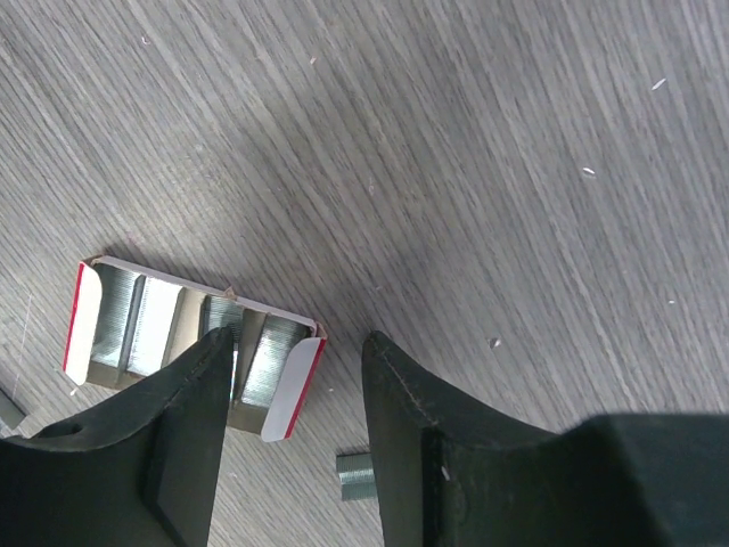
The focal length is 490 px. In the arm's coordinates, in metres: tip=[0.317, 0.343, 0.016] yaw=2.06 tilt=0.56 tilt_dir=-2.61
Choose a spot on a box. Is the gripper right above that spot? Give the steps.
Box: pixel (144, 312)
Where the gripper would land: (294, 339)
Offset right in the picture ≈ -0.044 m
Offset up in the picture ≈ 0.010 m
Picture right, in the arm's axes = (cos(yaw), sin(yaw)) = (cos(2.06), sin(2.06)) = (-0.470, 0.883)
Picture up, in the arm's axes = (-sin(yaw), cos(yaw)) = (-0.883, -0.470)
Move = offset right × picture right + offset up × picture up = -0.044 × (-0.470, 0.883) + 0.010 × (-0.883, -0.470) = (0.012, -0.044) m
Target = tip + move = (0.317, 0.343) + (0.012, -0.044) = (0.329, 0.299) m
Length of the move = √(0.012² + (-0.044)²) = 0.046 m
Lined up (within 0.02 m)? 0.046 ≥ 0.02, so no
